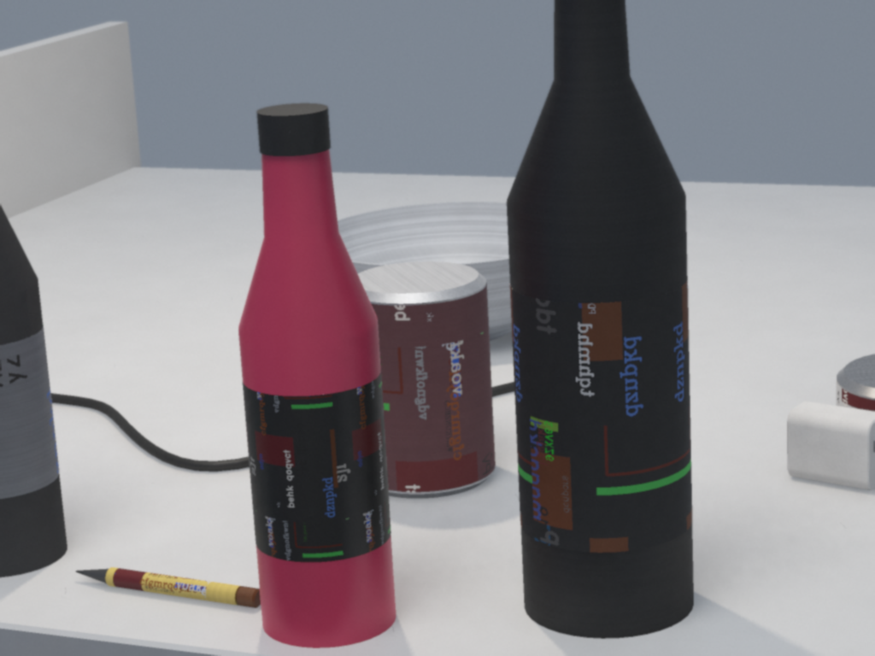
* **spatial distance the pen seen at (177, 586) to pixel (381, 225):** 51.6 cm
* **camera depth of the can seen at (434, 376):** 102.9 cm
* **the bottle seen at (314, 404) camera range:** 85.0 cm
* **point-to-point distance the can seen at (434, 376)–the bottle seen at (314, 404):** 18.6 cm
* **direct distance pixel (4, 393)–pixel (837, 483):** 41.9 cm
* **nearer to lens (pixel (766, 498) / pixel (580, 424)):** pixel (580, 424)
